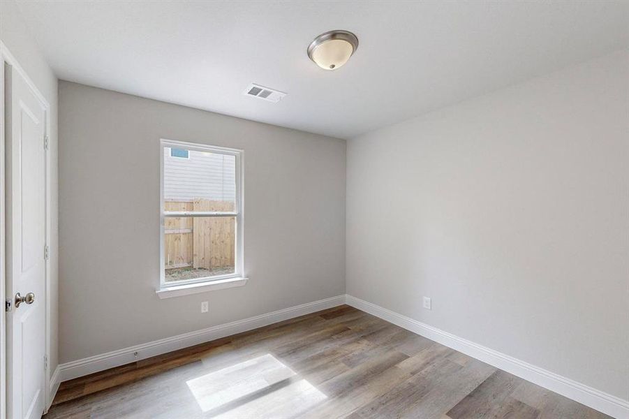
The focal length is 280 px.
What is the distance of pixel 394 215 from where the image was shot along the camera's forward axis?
3586 millimetres

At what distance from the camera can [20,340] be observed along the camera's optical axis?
1.53 metres

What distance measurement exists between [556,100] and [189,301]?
3.81 meters

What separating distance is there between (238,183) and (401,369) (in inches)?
102

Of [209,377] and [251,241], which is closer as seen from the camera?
[209,377]

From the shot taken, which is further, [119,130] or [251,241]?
[251,241]

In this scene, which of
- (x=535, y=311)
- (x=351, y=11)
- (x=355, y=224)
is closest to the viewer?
(x=351, y=11)

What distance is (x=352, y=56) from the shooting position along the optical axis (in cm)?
205

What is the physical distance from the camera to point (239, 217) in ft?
11.1

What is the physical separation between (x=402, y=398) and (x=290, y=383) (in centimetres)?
89

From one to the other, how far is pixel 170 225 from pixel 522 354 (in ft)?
11.5

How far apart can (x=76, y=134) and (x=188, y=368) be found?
228cm

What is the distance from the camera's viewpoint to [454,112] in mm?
2939

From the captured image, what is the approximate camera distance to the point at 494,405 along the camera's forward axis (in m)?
2.09

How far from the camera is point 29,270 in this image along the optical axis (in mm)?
1684

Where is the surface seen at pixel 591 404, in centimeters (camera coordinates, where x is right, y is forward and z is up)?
(202, 205, -142)

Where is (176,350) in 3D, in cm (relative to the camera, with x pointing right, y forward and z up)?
(-141, 287, -144)

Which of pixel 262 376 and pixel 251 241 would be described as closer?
pixel 262 376

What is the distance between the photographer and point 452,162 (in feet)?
9.77

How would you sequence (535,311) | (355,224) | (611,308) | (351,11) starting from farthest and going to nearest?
(355,224)
(535,311)
(611,308)
(351,11)

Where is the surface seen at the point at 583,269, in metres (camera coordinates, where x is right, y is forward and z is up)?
(2.02, 2.12, -0.45)

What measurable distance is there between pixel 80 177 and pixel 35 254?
89 centimetres

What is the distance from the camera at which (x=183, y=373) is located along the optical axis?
8.13 feet
